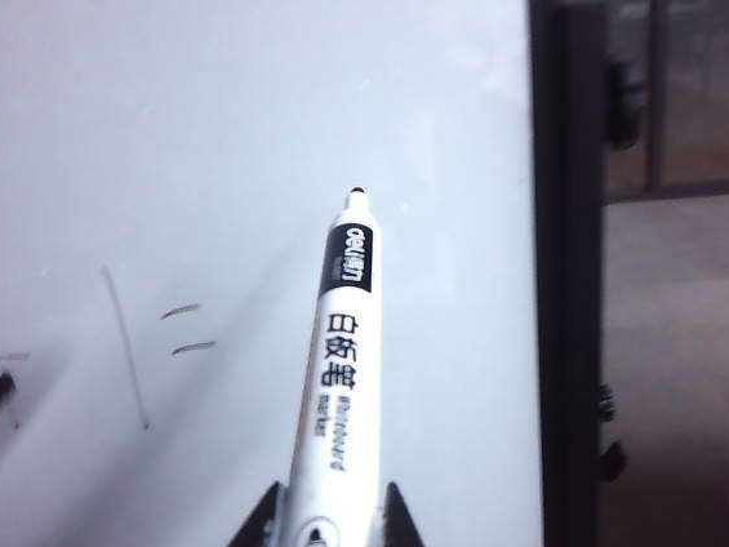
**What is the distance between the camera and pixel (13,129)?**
34.2cm

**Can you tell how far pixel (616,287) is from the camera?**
227.3cm

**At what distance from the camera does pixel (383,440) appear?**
42.1cm

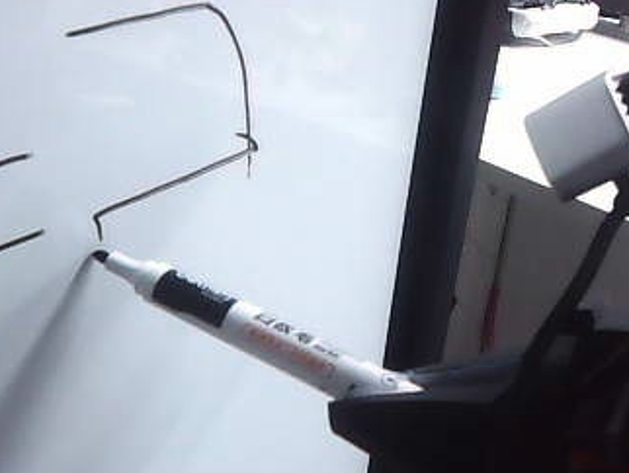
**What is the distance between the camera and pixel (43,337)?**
31.7cm

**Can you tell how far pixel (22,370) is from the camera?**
31.5cm

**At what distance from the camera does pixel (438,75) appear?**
43.4cm

